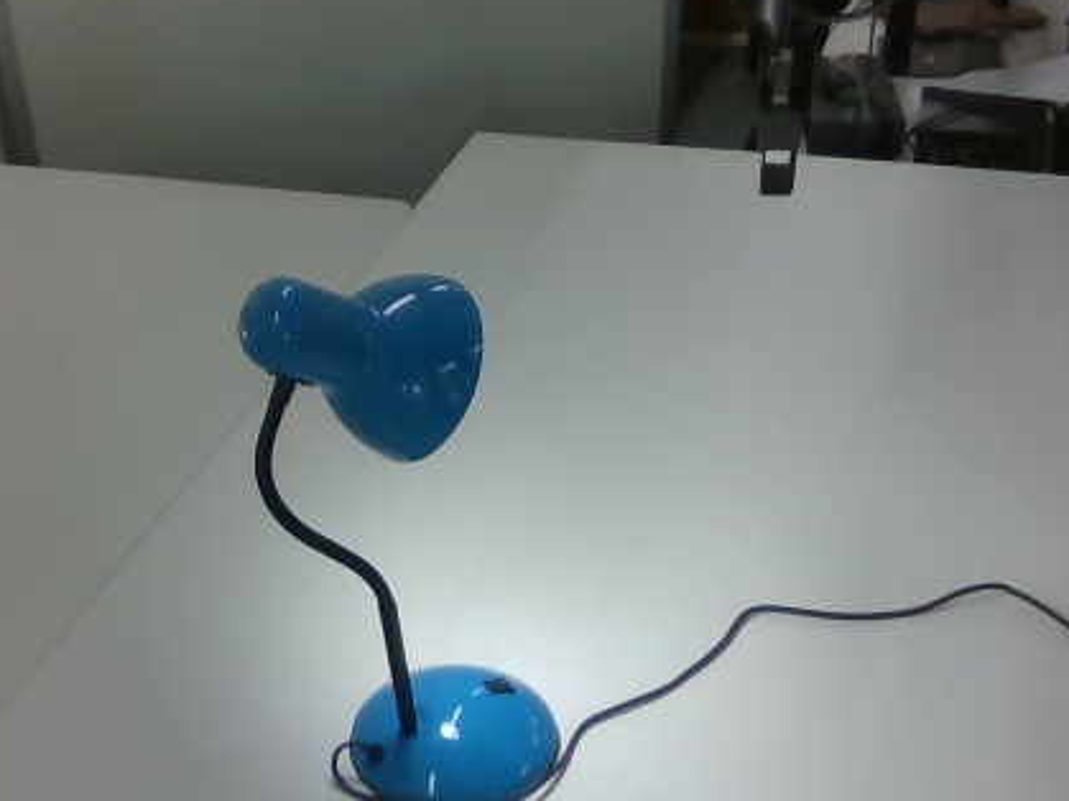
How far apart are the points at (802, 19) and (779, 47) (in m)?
0.021
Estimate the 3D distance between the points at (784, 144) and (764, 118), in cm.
3.9
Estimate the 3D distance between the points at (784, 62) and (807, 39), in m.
0.048
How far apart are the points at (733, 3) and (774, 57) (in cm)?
4.4
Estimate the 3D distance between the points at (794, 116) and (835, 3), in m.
0.070
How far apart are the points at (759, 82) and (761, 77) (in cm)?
0.4
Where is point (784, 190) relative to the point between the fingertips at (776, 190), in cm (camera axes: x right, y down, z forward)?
0.1, 0.4, -1.5
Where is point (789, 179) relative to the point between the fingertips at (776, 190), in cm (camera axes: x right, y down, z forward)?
0.5, -0.3, -1.5
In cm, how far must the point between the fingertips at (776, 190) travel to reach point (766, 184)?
1.9
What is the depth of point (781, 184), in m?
1.049
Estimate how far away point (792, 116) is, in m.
0.972
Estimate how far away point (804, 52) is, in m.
0.986
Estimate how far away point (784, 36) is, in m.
0.963
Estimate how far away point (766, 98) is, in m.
0.969
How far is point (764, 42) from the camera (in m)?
1.013
